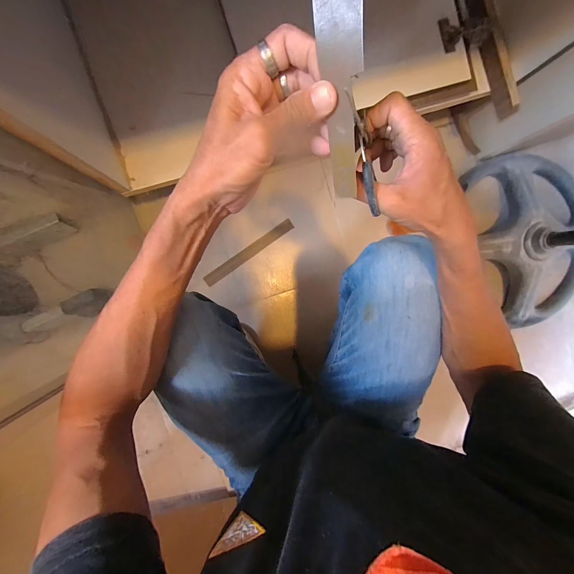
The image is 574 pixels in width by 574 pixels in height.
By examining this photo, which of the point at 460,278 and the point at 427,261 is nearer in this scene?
the point at 460,278

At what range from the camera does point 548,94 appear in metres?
0.54

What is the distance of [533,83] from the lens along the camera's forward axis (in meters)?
0.56

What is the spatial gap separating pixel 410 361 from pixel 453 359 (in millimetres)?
53

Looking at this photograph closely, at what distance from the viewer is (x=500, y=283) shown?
743mm

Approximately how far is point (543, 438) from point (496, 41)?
0.72m

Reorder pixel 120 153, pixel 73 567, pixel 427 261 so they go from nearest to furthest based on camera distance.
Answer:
pixel 73 567, pixel 427 261, pixel 120 153

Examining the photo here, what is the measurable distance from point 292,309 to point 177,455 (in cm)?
51.6

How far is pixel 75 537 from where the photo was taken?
6.75 inches

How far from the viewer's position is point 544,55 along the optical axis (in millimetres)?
500

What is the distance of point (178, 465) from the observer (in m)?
0.71

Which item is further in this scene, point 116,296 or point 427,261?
point 427,261

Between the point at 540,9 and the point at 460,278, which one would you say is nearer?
the point at 460,278

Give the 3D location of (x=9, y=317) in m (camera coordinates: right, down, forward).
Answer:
(-0.586, 0.064, 0.547)

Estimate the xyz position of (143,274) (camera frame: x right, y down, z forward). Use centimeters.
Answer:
(-11.7, -1.1, 21.1)

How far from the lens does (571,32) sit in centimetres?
45.9

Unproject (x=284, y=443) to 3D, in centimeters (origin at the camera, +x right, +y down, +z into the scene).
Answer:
(-0.4, 22.5, 37.1)

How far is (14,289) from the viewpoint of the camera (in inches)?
22.57

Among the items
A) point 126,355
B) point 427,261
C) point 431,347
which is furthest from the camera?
point 431,347

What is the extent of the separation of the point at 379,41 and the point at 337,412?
0.69 m

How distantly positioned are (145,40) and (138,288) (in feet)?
1.91

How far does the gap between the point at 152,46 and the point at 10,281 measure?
0.58m

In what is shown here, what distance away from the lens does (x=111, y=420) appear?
0.23 m
